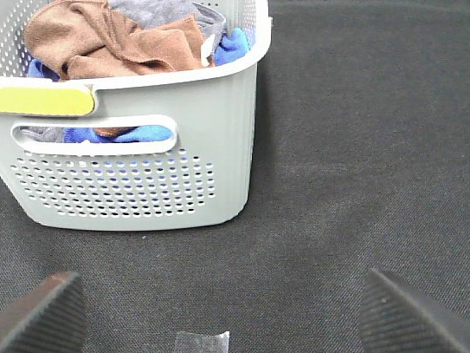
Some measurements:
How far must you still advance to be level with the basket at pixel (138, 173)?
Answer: about 0.237 metres
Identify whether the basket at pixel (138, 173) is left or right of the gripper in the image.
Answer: left
